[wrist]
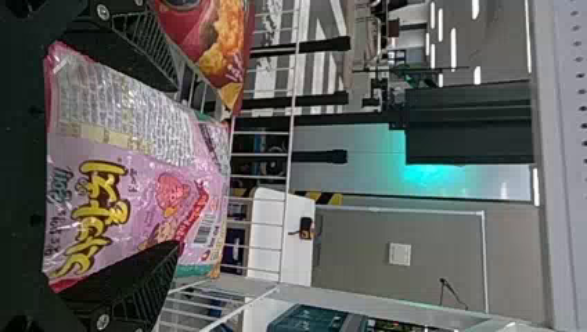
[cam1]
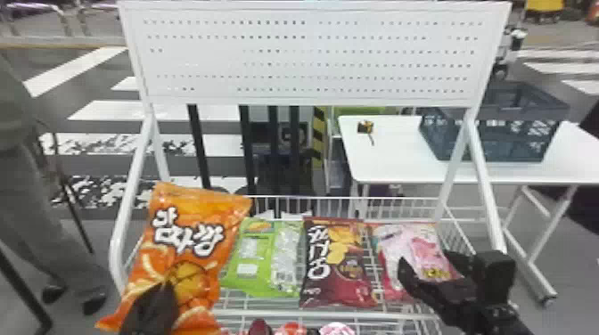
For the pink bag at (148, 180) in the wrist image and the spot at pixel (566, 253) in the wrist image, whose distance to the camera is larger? The spot at pixel (566, 253) in the wrist image
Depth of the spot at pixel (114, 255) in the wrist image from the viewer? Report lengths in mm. 182 mm
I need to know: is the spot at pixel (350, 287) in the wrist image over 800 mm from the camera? Yes
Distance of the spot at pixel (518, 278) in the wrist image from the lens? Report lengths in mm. 1608 mm
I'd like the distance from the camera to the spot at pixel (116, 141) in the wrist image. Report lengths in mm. 181 mm
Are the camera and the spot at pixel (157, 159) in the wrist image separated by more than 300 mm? No
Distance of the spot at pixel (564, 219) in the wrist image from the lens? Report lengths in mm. 258 mm
